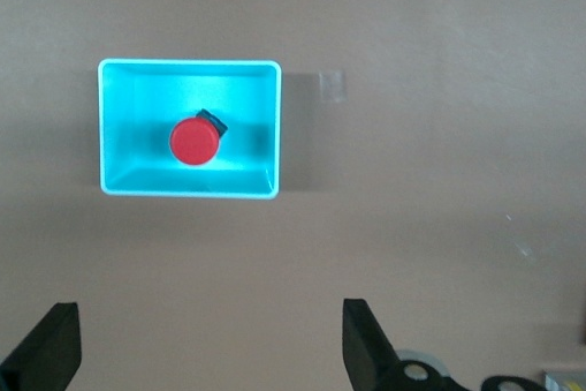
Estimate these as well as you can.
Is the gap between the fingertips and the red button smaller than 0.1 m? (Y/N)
N

